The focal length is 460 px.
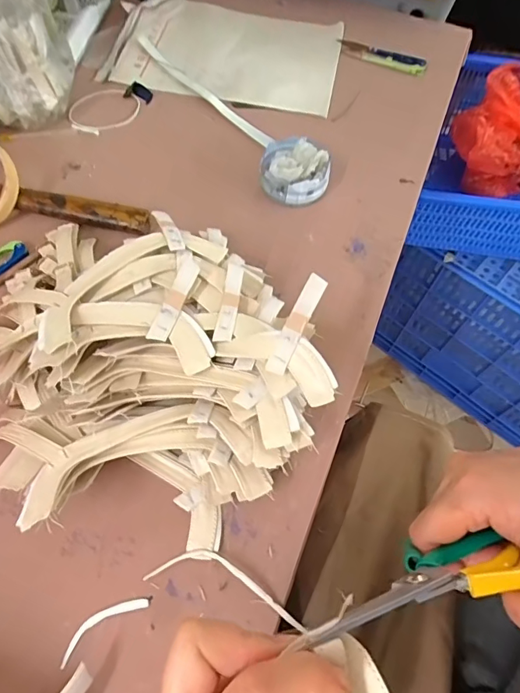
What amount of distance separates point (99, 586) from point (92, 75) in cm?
54.9

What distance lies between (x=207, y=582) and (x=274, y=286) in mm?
251

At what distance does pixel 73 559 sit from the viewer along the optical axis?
312mm

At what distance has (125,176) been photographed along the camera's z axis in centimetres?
48.7

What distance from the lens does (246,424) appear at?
0.318m

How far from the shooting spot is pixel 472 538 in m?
0.260

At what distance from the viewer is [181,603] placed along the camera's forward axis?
0.303 meters

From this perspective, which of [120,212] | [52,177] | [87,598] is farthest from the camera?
[52,177]

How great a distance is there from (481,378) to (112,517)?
0.924m

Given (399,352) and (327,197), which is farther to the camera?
(399,352)

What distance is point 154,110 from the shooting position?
0.536 meters

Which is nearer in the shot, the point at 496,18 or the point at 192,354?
the point at 192,354

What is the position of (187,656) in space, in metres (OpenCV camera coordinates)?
(-0.029, 0.125, 0.181)

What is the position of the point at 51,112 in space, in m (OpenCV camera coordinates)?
(-0.228, -0.255, 0.503)

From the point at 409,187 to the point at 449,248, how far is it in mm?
404

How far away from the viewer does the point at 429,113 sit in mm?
552

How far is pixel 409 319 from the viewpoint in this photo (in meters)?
1.065

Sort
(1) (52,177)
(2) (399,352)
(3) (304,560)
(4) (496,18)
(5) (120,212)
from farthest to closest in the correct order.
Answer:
(2) (399,352) → (4) (496,18) → (1) (52,177) → (5) (120,212) → (3) (304,560)

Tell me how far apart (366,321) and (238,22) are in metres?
0.463

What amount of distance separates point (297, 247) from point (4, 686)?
405 mm

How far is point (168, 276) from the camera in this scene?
13.77 inches

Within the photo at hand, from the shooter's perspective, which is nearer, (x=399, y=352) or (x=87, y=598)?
(x=87, y=598)

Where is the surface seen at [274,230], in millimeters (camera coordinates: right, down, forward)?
(15, -114, 458)
